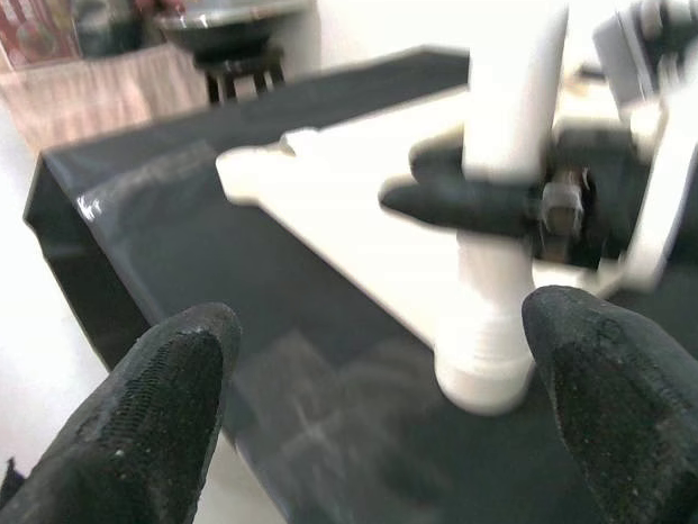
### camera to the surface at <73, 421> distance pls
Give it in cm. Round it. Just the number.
6

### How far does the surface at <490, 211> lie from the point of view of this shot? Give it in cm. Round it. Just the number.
19

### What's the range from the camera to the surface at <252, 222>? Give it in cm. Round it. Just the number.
47

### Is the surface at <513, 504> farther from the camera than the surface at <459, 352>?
no

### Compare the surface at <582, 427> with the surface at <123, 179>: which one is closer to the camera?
surface at <582, 427>

